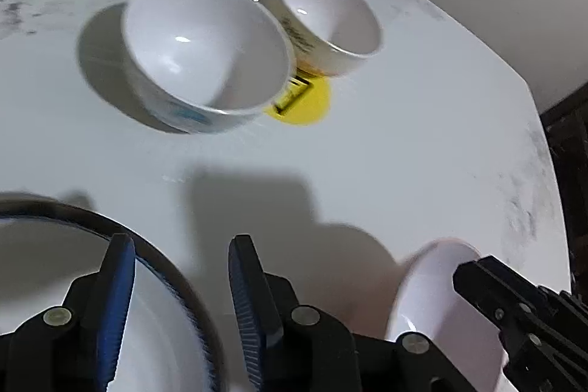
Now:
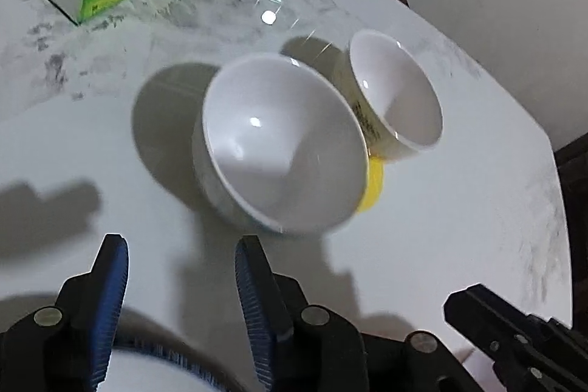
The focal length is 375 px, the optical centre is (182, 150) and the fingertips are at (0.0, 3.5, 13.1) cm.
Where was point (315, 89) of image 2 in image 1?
[236, 3]
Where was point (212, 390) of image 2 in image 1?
[148, 275]
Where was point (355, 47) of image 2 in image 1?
out of view
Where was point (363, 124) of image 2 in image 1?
[291, 35]
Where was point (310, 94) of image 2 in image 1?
[233, 8]
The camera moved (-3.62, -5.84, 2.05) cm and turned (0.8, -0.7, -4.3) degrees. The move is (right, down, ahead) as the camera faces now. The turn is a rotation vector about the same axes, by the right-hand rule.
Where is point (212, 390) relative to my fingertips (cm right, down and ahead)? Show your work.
In image 1: (148, 275)
Lens distortion: too large to triangulate
Estimated depth ≈ 15.4 cm
Right of the camera ≈ 1.4 cm
Down from the camera ≈ 11.6 cm
From the fingertips = (right, down, depth) − fingertips = (1.4, 11.6, 15.4) − (0.0, 3.5, 13.1) = (1.4, 8.1, 2.3) cm
Between the fingers? no
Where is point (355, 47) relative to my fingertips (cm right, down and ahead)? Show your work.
In image 1: out of view, so can't triangulate
Estimated depth ≈ 27.5 cm
Right of the camera ≈ 14.1 cm
Down from the camera ≈ -8.4 cm
From the fingertips = (right, down, depth) − fingertips = (14.1, -8.4, 27.5) − (0.0, 3.5, 13.1) = (14.1, -11.9, 14.4) cm
Between the fingers? no
